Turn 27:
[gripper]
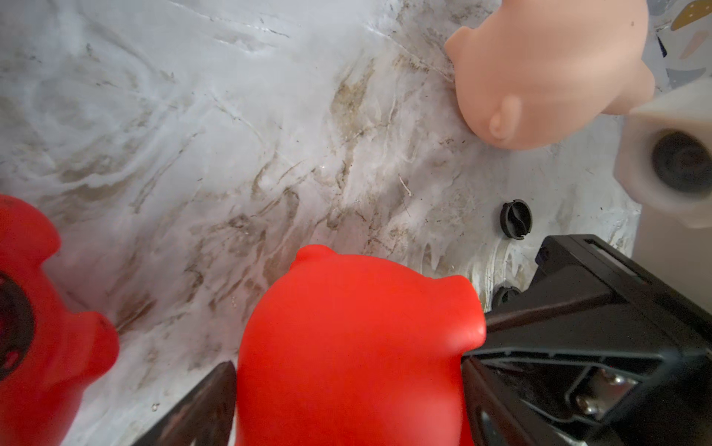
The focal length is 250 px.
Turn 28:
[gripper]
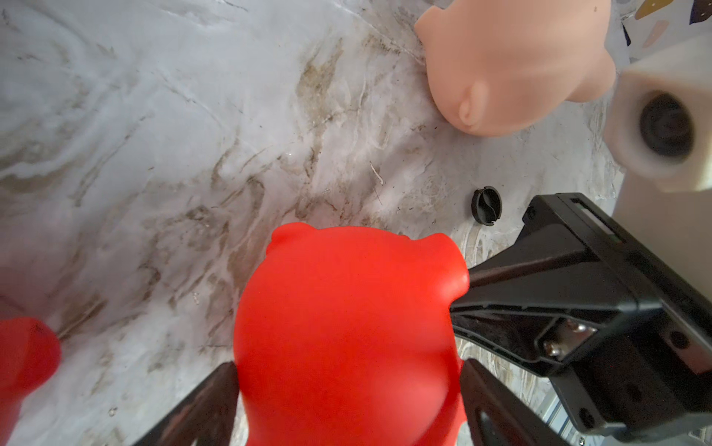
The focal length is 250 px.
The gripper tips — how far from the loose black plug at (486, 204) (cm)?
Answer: ~20.6 centimetres
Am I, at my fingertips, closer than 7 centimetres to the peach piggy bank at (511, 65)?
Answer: no
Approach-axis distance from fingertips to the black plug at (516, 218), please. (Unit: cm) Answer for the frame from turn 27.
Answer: ~15.2 centimetres
